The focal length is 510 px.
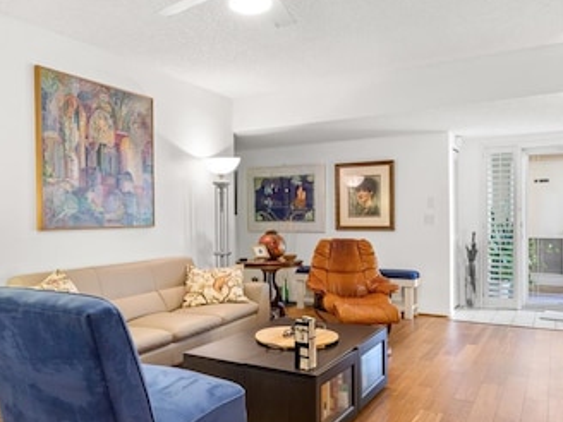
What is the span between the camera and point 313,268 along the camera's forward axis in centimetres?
508

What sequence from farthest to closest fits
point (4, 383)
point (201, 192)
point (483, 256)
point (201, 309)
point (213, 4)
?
point (483, 256)
point (201, 192)
point (201, 309)
point (213, 4)
point (4, 383)

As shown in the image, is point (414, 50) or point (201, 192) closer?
point (414, 50)

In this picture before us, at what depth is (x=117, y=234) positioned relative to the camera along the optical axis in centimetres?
432

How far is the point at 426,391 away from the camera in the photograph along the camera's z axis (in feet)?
11.4

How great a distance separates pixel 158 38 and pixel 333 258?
2.52 meters

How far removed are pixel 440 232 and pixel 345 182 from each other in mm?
1299

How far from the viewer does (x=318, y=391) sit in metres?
2.54

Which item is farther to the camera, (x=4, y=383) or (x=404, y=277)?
(x=404, y=277)

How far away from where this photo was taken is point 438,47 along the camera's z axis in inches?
172

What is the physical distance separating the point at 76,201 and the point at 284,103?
262cm

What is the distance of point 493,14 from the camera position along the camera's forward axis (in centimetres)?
371

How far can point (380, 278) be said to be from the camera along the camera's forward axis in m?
4.87

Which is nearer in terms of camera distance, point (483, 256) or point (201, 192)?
point (201, 192)

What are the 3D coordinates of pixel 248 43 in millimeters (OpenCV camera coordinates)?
(-283, -1358, 4184)

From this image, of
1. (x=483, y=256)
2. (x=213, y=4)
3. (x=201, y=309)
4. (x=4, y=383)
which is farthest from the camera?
(x=483, y=256)

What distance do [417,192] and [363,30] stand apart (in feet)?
8.83

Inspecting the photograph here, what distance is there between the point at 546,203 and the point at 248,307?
16.6 ft

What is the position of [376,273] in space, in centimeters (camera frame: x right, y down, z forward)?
(89, 60, 497)

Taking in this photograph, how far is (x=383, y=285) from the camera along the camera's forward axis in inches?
188

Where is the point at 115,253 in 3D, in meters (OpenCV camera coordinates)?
(-1.42, 0.36, 4.31)

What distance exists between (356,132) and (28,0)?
3.75 m

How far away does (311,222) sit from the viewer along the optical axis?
6.83 meters
